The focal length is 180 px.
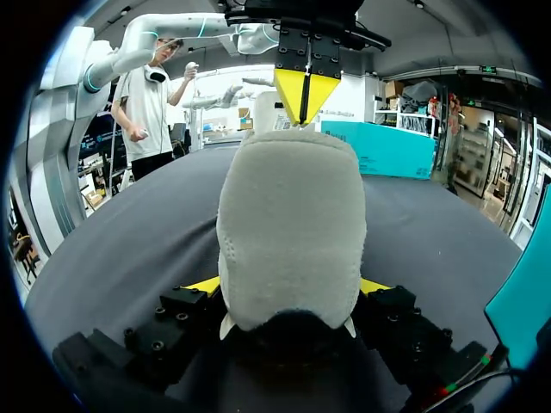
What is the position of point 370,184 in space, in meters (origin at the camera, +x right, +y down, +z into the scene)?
(0.186, -0.062, 0.381)

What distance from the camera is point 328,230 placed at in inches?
2.38

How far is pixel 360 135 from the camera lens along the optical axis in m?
0.397

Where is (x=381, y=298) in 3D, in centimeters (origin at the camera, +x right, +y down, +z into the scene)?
(4.4, 4.1, 7.0)

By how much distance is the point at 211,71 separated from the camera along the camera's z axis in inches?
131.84

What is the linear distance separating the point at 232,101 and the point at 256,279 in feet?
6.358

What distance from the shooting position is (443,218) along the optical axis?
248 mm

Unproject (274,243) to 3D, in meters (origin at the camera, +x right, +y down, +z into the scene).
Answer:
(-0.005, 0.011, 0.060)

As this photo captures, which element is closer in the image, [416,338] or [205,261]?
[416,338]

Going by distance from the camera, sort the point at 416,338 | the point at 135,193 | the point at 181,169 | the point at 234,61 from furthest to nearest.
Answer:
the point at 234,61 → the point at 181,169 → the point at 135,193 → the point at 416,338

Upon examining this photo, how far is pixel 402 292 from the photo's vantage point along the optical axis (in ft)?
0.232

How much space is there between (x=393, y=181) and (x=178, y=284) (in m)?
0.495

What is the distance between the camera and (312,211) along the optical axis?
61mm

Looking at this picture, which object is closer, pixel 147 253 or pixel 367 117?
pixel 147 253

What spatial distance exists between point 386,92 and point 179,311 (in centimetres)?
542.9

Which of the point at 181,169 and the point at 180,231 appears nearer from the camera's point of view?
the point at 180,231

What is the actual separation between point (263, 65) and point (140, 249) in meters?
5.102

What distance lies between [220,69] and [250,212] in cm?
527.0

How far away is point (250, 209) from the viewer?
0.062m

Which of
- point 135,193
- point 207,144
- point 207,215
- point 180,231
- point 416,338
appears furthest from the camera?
point 207,144

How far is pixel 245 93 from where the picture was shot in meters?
1.975

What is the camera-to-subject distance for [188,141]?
2121mm
